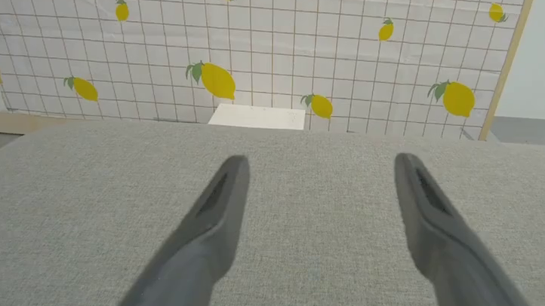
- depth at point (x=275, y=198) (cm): 30.2
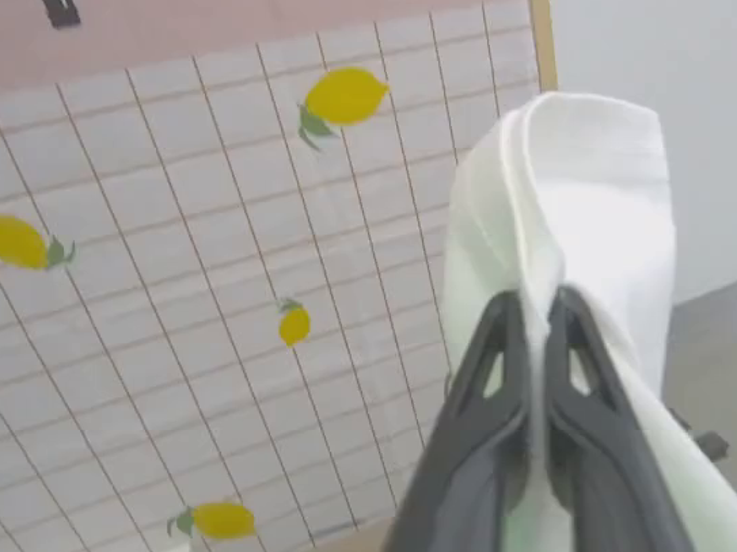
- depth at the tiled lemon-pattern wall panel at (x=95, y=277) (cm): 59.1
